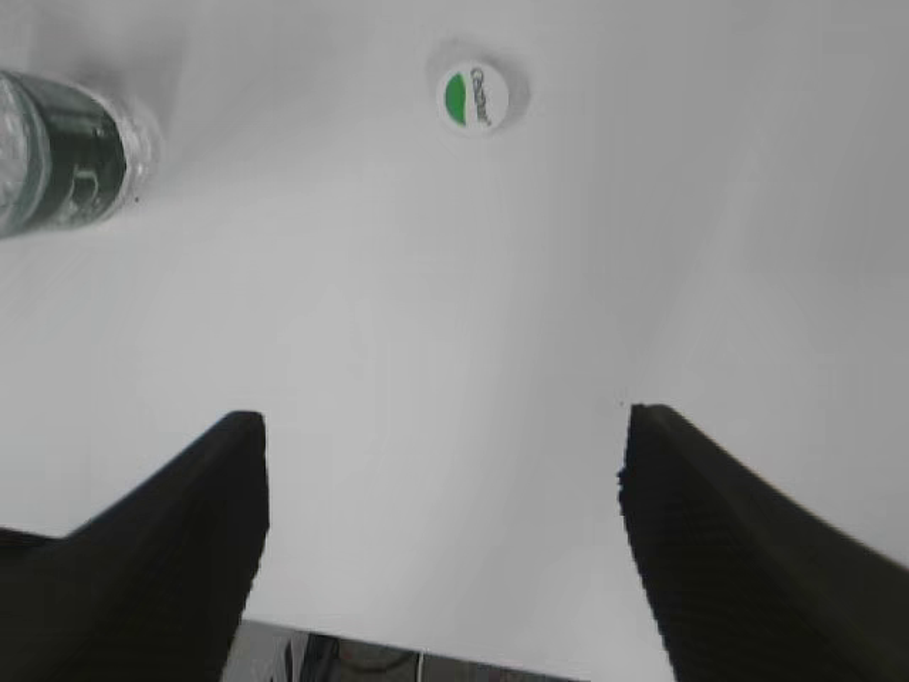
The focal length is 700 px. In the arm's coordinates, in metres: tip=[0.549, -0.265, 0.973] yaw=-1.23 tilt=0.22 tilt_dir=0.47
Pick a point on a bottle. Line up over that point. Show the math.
Bottle: at (80, 149)
Where the gripper would land: (456, 284)
Gap right in the picture ≈ -0.126 m
Gap up in the picture ≈ 0.055 m
Picture right, in the arm's axes = (cos(yaw), sin(yaw)) = (cos(-1.23), sin(-1.23)) = (0.334, -0.942)
Picture up, in the arm's axes = (-sin(yaw), cos(yaw)) = (0.942, 0.334)
Move = gap right · picture right + gap up · picture up = -0.126 · (0.334, -0.942) + 0.055 · (0.942, 0.334) = (0.010, 0.137) m
Target = tip + move = (0.549, -0.265) + (0.010, 0.137) = (0.559, -0.128) m
Distance to move = √(0.010² + 0.137²) = 0.137 m
Already lined up (within 0.02 m)? 0.137 ≥ 0.02, so no
